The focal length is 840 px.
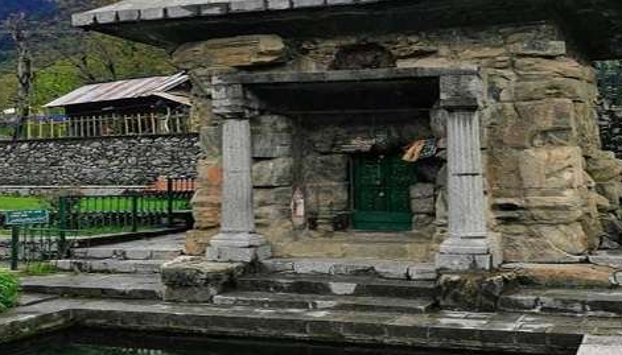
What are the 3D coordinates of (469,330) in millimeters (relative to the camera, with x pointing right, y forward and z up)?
(1358, 7192, -1312)

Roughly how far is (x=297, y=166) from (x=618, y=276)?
4.05m

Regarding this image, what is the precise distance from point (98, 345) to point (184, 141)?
17.4 metres

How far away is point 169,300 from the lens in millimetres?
9120

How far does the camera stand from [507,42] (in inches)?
356

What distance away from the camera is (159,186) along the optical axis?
21994 millimetres

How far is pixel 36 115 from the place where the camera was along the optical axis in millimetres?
34657

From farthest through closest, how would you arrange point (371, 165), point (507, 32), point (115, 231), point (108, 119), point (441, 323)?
point (108, 119)
point (115, 231)
point (371, 165)
point (507, 32)
point (441, 323)

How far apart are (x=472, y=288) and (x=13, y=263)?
641cm

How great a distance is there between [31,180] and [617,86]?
18.7 m

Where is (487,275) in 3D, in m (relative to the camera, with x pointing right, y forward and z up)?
(1.73, 8.21, -0.96)

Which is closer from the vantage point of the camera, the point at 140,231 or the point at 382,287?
the point at 382,287

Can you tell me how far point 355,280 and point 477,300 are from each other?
4.83ft

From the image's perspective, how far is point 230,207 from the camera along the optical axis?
9667mm

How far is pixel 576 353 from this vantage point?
6734 millimetres

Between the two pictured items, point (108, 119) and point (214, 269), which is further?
point (108, 119)

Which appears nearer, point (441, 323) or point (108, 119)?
point (441, 323)

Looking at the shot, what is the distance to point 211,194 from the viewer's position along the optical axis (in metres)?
10.1

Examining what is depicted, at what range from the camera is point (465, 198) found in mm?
8564

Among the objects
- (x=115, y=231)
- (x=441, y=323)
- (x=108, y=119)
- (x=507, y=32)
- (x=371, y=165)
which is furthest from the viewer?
(x=108, y=119)

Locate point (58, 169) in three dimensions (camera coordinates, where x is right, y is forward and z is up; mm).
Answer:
(-8333, 27589, 263)

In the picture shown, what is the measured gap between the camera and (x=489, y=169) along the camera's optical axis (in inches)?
361

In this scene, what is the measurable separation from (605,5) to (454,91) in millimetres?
1918
